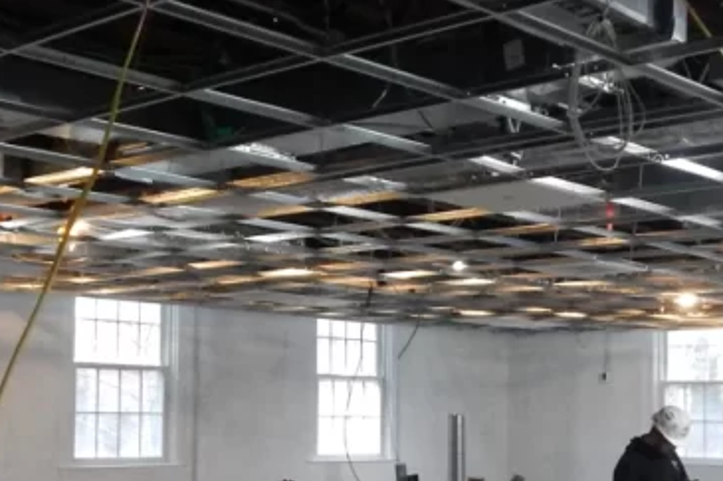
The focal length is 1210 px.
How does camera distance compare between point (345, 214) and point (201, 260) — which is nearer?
point (345, 214)

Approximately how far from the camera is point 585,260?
7160 millimetres

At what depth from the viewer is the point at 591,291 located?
8.71 meters

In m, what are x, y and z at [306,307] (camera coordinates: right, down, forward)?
(-0.46, 0.57, 10.07)

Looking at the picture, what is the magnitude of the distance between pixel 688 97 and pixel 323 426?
7.45m

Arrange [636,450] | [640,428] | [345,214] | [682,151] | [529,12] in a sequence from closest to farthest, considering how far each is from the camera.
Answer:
[529,12], [682,151], [345,214], [636,450], [640,428]

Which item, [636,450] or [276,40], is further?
[636,450]

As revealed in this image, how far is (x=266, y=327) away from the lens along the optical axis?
10416mm

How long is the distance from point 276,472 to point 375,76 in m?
7.18

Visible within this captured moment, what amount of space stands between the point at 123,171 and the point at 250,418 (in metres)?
5.77

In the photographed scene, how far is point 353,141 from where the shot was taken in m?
4.36

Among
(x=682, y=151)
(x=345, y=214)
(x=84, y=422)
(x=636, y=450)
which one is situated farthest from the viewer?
(x=84, y=422)

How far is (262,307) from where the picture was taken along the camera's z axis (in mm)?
10072

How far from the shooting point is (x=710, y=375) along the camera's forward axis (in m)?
11.4

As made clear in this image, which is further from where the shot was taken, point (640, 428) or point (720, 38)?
point (640, 428)

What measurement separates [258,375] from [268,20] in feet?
23.2

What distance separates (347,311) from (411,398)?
1.68 metres

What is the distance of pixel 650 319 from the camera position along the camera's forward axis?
35.1ft

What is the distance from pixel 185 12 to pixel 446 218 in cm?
307

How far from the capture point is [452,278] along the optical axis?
26.7 ft

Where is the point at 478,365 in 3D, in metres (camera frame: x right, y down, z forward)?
(1.20, 1.29, 12.37)

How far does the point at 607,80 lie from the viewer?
375cm

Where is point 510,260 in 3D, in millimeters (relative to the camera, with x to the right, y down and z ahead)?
(893, 126, 7272)
